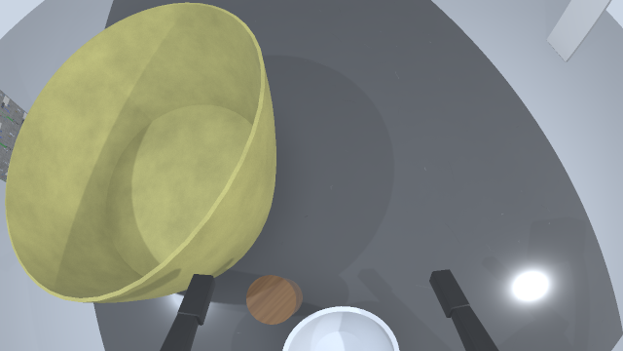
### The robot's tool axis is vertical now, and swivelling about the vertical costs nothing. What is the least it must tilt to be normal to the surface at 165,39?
~86°.

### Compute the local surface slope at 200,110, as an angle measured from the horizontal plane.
~0°.

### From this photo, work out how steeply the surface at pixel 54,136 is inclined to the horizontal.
~86°.

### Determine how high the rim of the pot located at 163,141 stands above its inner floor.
~0.14 metres.

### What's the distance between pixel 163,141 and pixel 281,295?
~0.23 metres.

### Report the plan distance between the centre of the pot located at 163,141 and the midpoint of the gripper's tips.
~0.18 metres.

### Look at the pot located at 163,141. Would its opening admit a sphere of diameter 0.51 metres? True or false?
False.

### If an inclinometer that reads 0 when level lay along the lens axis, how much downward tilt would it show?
~67°.

